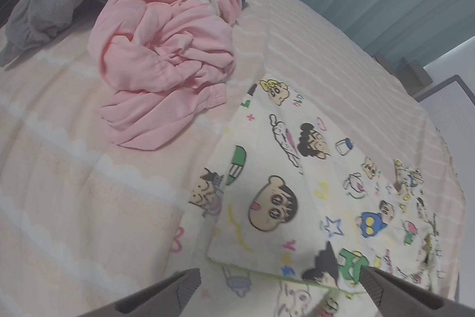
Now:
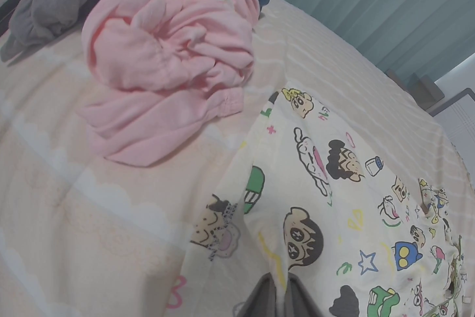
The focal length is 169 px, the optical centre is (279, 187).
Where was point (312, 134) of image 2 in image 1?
[286, 119]
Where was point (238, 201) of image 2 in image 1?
[224, 173]
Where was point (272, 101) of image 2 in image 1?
[250, 93]
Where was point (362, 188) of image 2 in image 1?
[327, 164]
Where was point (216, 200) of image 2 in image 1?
[207, 172]
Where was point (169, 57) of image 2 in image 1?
[165, 65]
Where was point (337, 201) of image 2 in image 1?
[306, 174]
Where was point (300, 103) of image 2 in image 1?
[277, 92]
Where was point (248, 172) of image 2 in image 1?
[232, 150]
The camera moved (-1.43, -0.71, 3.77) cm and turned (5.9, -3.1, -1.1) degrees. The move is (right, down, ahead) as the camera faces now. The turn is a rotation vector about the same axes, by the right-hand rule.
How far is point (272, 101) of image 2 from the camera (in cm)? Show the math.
Same point in image 1: (250, 93)
Lens distortion: too large to triangulate
Estimated depth ≈ 14.4 cm
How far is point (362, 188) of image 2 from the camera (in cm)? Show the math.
Same point in image 1: (327, 164)
Lens distortion: too large to triangulate
Estimated depth ≈ 16.9 cm
